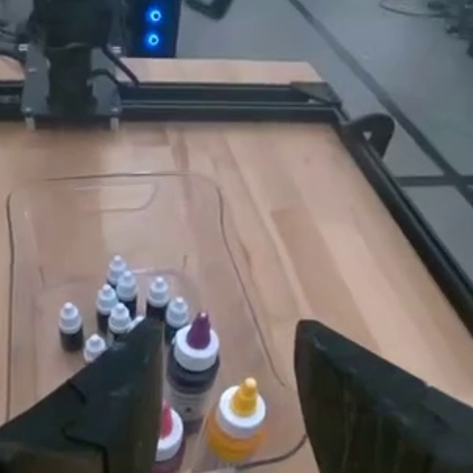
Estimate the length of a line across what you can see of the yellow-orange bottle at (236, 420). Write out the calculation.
True size ≈ 3.1 cm
Edge pixels: (210, 416), (262, 424)
Apparent size = √((262 - 210)² + (424 - 416)²) = 53 px
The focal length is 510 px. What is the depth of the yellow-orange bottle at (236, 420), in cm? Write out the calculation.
Distance = focal length · true size / apparent size = 510 · 3.1 / 53 = 29.8 cm
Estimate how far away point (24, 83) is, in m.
0.685
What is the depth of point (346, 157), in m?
0.680
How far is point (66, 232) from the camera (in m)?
0.525
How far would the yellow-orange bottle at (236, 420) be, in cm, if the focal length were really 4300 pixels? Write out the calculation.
Distance = focal length · true size / apparent size = 4300 · 3.1 / 53 = 251.5 cm
